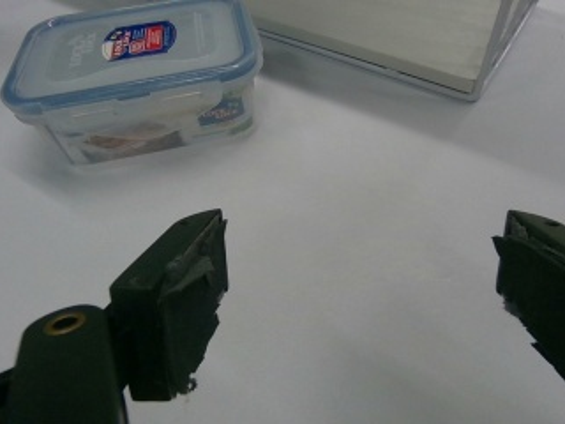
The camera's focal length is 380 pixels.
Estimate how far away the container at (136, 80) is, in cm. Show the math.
True size ~ 12.3 cm
Edges: (3, 102), (262, 59)
Apparent size = sqrt((262 - 3)**2 + (102 - 59)**2) = 263 px
Depth = focal length * true size / apparent size = 380 * 12.3 / 263 = 17.8 cm
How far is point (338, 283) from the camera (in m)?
0.17
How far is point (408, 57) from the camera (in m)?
0.25
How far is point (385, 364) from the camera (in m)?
0.15
